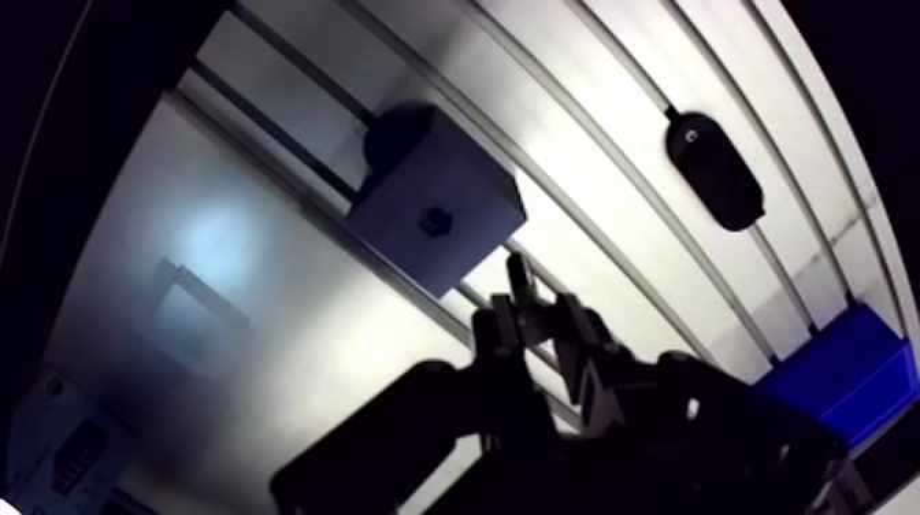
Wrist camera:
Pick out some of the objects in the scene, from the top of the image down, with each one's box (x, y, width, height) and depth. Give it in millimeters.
dark gray box: [348, 105, 178, 192], 290 mm
black oval object: [665, 112, 99, 119], 326 mm
blue plastic box: [756, 305, 161, 142], 354 mm

